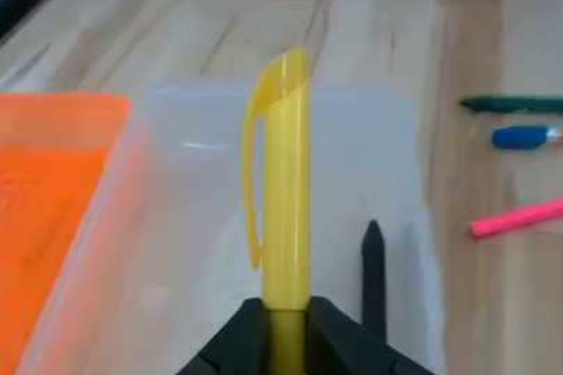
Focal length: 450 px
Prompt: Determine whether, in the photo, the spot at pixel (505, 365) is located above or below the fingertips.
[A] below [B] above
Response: [A]

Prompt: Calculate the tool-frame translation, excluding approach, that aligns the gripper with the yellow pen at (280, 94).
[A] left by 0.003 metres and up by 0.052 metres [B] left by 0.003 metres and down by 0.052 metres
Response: [A]

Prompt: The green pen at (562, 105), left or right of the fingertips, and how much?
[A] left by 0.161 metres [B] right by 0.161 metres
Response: [B]

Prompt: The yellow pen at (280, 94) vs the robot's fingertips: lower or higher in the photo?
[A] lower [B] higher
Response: [B]

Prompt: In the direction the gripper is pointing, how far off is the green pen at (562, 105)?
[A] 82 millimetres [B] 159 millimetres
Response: [B]

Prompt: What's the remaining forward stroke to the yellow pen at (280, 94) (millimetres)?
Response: 14 millimetres.

